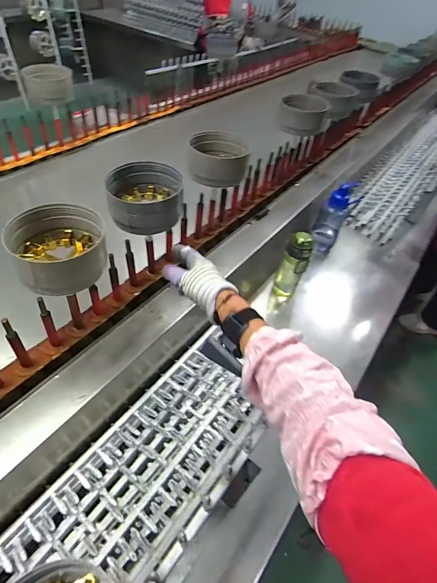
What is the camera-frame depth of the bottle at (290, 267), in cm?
94.1
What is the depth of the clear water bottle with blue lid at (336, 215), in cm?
108.4
